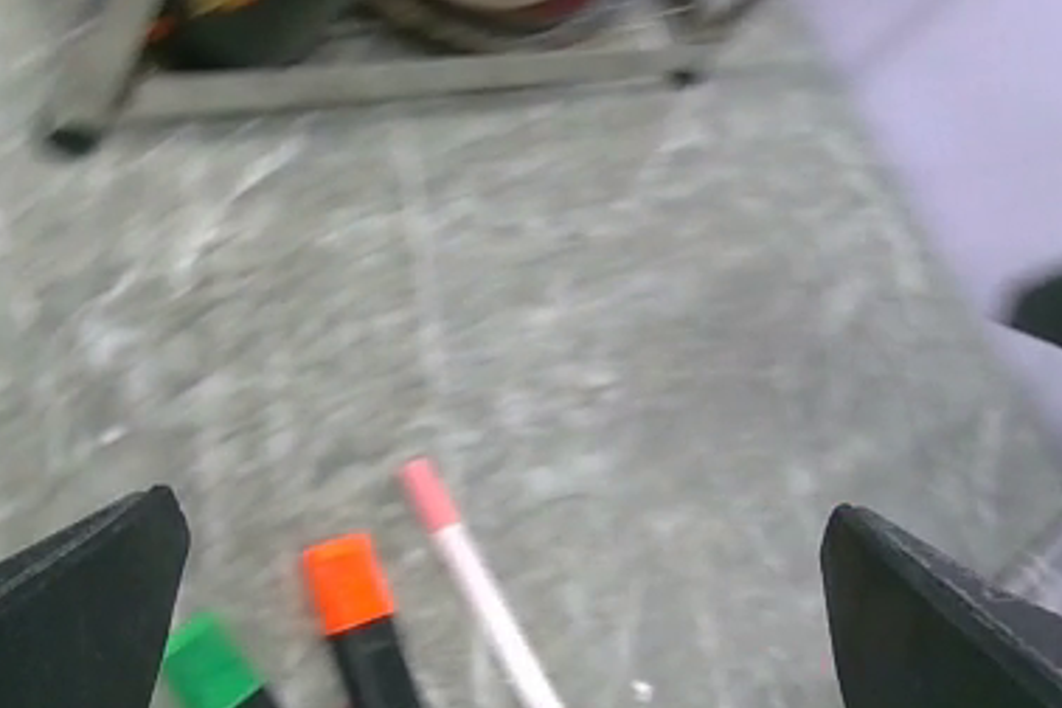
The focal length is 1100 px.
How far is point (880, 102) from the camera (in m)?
0.83
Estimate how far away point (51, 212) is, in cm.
41.1
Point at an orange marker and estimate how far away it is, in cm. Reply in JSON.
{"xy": [346, 582], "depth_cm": 40.2}
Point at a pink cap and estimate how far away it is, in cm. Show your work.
Location: (434, 507)
Edge pixels: (412, 461), (445, 526)
Size in the image = sqrt((445 - 412)^2 + (526 - 461)^2) = 73 px
True size ≈ 3.0 cm
Distance = focal length * true size / size in the image = 1100 * 3.0 / 73 = 45.2 cm
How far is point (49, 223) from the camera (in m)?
0.41
